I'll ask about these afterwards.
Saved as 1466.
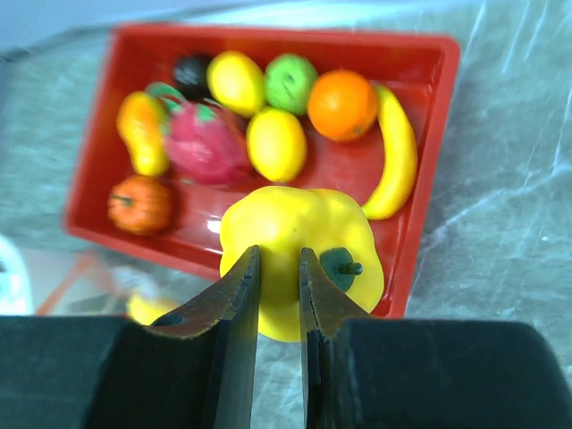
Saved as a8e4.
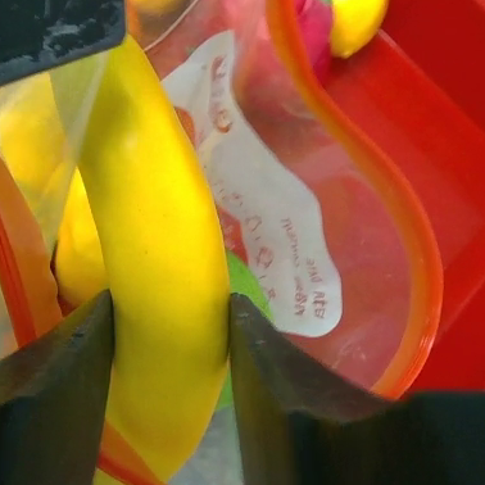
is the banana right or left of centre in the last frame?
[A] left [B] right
[A] left
